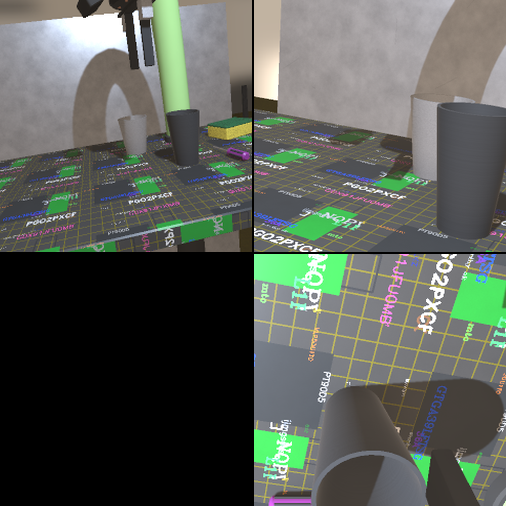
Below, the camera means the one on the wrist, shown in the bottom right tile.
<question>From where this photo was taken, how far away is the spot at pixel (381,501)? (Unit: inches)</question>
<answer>Close to 11.3 inches.</answer>
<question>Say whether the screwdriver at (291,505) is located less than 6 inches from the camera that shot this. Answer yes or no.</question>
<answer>No</answer>
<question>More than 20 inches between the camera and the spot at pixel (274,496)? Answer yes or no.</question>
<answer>No</answer>
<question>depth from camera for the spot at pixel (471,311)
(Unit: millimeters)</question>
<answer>Its depth is about 330 millimeters.</answer>
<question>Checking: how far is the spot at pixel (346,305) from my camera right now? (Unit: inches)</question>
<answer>It's roughly 12.3 inches from the lens.</answer>
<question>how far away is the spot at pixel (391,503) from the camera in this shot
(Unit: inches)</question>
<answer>Around 11.1 inches.</answer>
